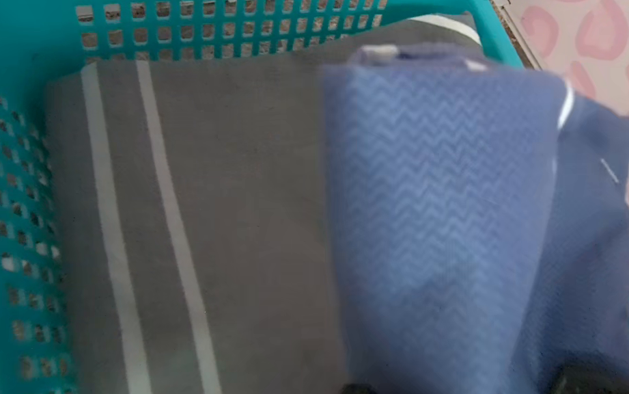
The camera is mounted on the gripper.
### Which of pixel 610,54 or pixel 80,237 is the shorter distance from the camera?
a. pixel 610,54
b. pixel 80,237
b.

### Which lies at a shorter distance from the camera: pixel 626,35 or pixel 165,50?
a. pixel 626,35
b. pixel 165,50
b.

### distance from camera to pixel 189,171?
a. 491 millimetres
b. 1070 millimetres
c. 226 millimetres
c.

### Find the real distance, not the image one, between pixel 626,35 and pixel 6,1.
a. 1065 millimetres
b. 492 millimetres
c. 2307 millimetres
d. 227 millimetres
b.

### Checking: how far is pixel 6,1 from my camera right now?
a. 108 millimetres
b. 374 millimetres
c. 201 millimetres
c.

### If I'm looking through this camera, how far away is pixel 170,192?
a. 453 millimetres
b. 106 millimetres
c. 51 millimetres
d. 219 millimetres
d.

